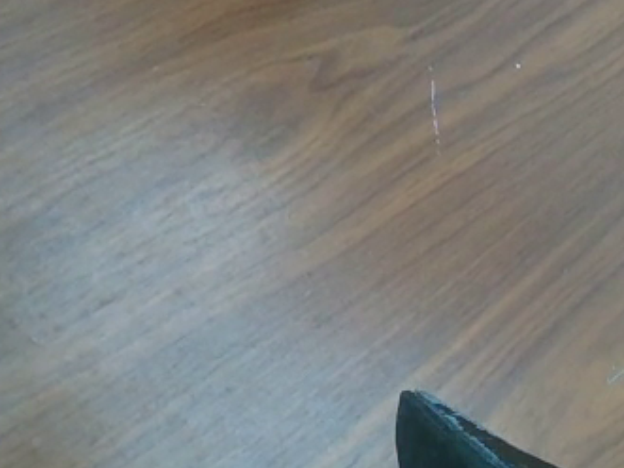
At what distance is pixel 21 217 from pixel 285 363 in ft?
0.41

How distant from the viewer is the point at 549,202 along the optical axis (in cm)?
38.6

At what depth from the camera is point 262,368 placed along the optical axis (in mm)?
307

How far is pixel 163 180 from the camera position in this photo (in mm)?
309

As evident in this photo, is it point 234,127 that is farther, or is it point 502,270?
point 502,270

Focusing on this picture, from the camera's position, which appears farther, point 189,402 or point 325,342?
point 325,342

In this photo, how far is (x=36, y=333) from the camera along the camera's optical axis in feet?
0.90

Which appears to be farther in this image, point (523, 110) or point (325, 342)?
point (523, 110)

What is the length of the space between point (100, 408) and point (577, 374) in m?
0.23

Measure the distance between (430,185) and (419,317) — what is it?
0.210 feet

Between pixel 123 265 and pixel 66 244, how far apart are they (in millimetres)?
24

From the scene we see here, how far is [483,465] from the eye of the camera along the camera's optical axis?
10.3 centimetres

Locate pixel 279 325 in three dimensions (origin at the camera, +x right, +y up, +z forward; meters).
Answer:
(-0.014, -0.039, 0.315)

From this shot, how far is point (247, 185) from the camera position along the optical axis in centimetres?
32.4

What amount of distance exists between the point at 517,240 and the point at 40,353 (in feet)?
0.76

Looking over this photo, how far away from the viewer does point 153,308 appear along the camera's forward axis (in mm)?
295

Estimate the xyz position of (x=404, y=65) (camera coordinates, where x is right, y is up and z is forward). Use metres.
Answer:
(0.044, 0.081, 0.370)

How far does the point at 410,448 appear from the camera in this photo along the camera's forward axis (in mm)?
138

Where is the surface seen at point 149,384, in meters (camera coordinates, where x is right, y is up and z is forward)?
(-0.065, -0.060, 0.288)

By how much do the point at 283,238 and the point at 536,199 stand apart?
13.8 cm

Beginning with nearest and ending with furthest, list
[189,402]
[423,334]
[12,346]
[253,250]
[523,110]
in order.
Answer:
1. [12,346]
2. [189,402]
3. [253,250]
4. [423,334]
5. [523,110]

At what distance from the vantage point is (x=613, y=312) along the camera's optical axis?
15.22 inches

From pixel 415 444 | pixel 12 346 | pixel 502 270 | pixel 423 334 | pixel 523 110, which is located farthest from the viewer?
pixel 523 110
